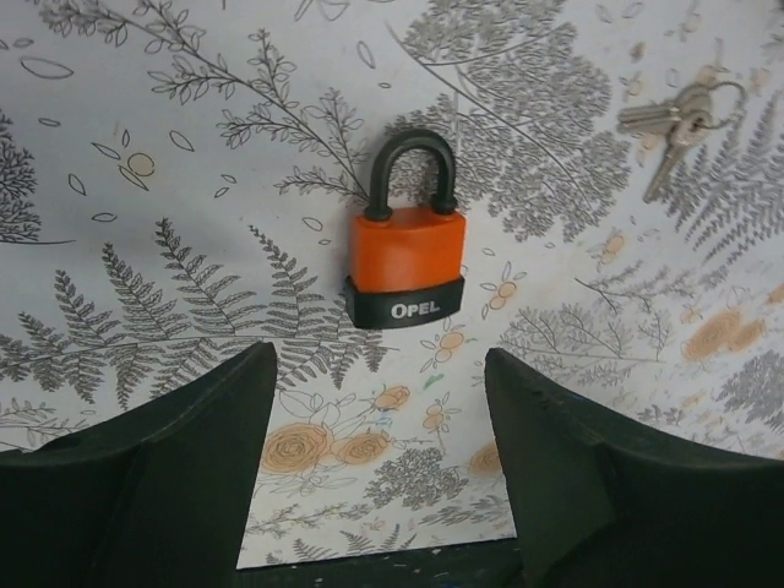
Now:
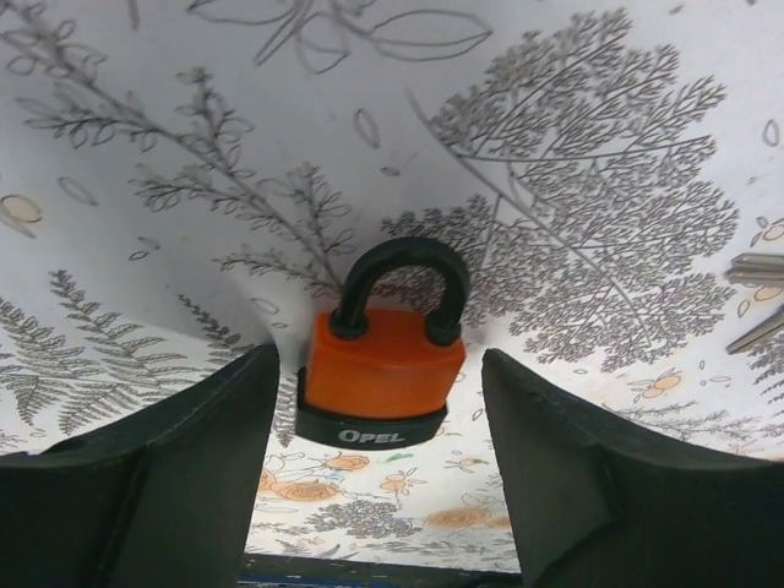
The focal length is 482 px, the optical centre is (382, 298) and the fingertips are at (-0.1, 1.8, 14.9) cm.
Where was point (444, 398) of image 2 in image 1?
[459, 266]
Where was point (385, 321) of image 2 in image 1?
[402, 211]
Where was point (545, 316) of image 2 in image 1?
[510, 193]
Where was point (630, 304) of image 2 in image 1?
[564, 169]
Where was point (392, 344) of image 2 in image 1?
[412, 220]
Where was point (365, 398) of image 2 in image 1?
[403, 272]
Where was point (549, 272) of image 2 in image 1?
[503, 151]
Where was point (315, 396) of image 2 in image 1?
[366, 282]
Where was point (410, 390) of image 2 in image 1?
[434, 256]
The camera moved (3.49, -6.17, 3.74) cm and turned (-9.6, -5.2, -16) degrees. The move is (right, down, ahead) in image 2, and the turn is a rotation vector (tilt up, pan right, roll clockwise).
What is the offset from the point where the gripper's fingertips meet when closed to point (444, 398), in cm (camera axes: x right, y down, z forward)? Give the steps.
Same point in image 1: (459, 266)
Lens distortion: small
With the camera's turn undone = (459, 266) rotated by (9.6, 5.2, 16) degrees = (524, 213)
Disparity in y = 213 − 398 = -185 px
Pixels from centre = 213 − 298 = -85 px
Depth = (focal length × move down − pixels from centre × move ahead) ÷ disparity = (482 × (-6.17) − (-85) × 3.74) ÷ (-185) = (-2973.94 − (-317.9)) ÷ (-185) = -2656.04 ÷ (-185) = 14.4 cm
Right of the camera = (x − centre x) × depth ÷ focal length = (444 − 382) × 14.4 ÷ 482 = 1.9 cm
Down from the camera = (y − centre y) × depth ÷ focal length = (398 − 298) × 14.4 ÷ 482 = 3.0 cm
From the fingertips = (right, down, depth) − fingertips = (1.9, 3.0, 14.4) − (-0.1, 1.8, 14.9) = (2.0, 1.2, -0.5) cm
Would the fingertips close on that exact spot? yes
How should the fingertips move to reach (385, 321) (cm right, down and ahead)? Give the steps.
Same point in image 1: (402, 211)
Lens distortion: small
With the camera's turn undone = (402, 211) rotated by (9.6, 5.2, 16) degrees = (484, 140)
Disparity in y = 140 − 321 = -181 px
Pixels from centre = 140 − 298 = -158 px
Depth = (focal length × move down − pixels from centre × move ahead) ÷ disparity = (482 × (-6.17) − (-158) × 3.74) ÷ (-181) = (-2973.94 − (-590.92)) ÷ (-181) = -2383.02 ÷ (-181) = 13.2 cm
Right of the camera = (x − centre x) × depth ÷ focal length = (385 − 382) × 13.2 ÷ 482 = 0.1 cm
Down from the camera = (y − centre y) × depth ÷ focal length = (321 − 298) × 13.2 ÷ 482 = 0.6 cm
From the fingertips = (right, down, depth) − fingertips = (0.1, 0.6, 13.2) − (-0.1, 1.8, 14.9) = (0.2, -1.2, -1.7) cm
Would the fingertips close on that exact spot? no
